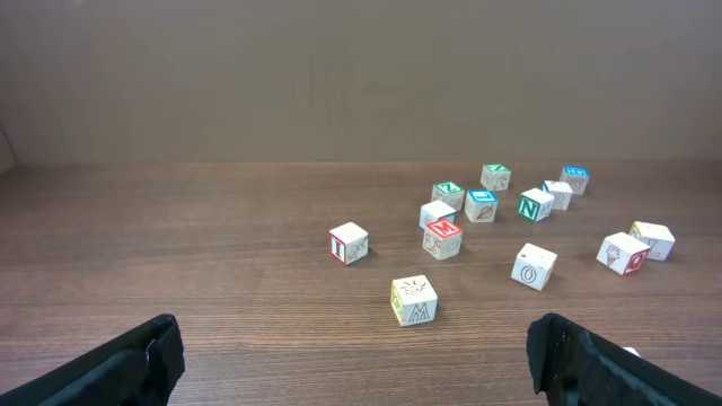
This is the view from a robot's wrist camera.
### In this photo, which way should my eyes move to go from the cream cube seen at (x=650, y=232) to the pale wooden cube seen at (x=414, y=299), left or right?
left

### A vertical line sweeps across the photo from right to left. Which does it reach last, the cream cube seen at (x=650, y=232) or the pale wooden cube seen at (x=414, y=299)?
the pale wooden cube

